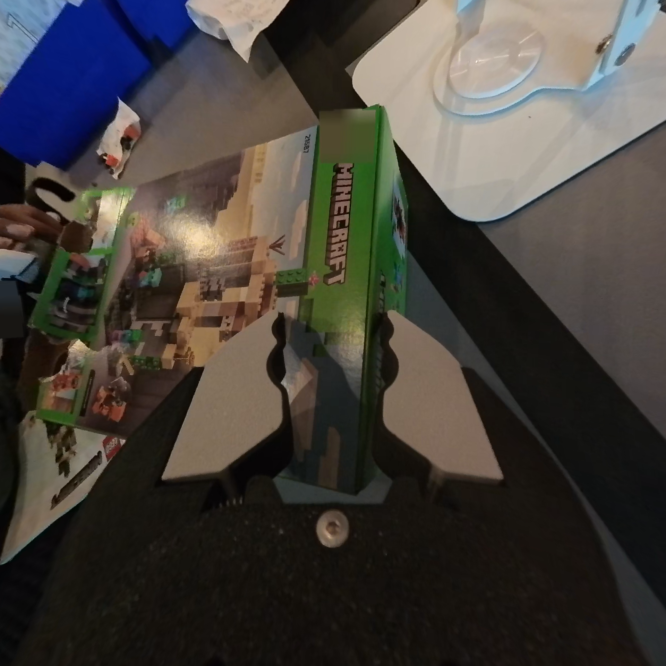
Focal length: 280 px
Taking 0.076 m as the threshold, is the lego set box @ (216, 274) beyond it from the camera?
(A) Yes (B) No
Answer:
A
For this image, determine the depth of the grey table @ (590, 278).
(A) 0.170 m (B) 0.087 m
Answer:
A
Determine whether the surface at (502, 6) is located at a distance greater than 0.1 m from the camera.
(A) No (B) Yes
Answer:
B
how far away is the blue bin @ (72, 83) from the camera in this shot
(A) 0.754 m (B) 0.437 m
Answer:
B
